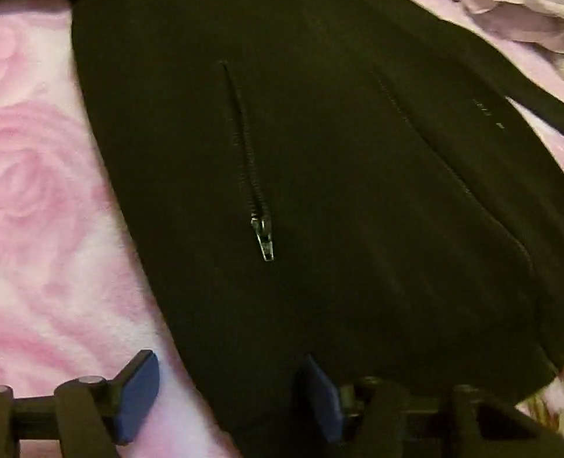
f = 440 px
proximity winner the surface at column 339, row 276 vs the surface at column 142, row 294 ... the surface at column 142, row 294
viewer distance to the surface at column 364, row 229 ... 9.2 inches
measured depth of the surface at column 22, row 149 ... 7.2 inches
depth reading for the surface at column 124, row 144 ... 8.1 inches
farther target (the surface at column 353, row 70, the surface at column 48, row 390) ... the surface at column 353, row 70
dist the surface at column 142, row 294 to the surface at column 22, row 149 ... 3.8 inches
